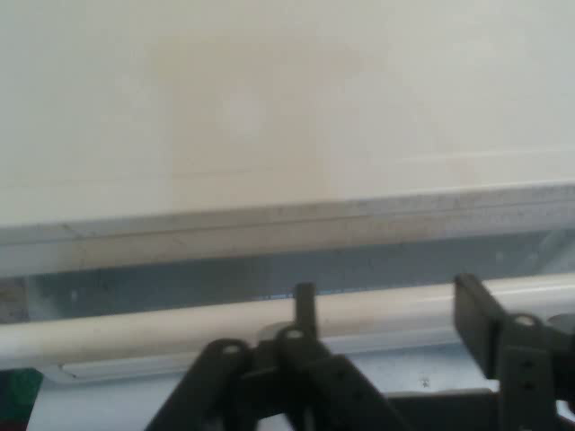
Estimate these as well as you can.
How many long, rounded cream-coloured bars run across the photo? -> Just one
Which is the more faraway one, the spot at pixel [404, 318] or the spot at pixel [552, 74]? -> The spot at pixel [552, 74]
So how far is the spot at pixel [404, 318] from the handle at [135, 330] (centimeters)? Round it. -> 12 cm
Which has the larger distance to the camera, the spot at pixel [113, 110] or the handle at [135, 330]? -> The spot at pixel [113, 110]
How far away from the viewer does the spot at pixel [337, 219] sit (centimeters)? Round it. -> 27 cm
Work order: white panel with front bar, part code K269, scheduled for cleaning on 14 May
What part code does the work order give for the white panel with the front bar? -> The part code given is K269.
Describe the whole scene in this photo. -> A pale, cream-white surface fills the top of the view, with a long rounded bar running across below it and a grey gap in between. Dark gripper parts reach in from the bottom edge. The picture is somewhat blurry, and a bit of dark green shows in the lower left corner.
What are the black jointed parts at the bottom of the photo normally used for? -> Gripping and holding objects
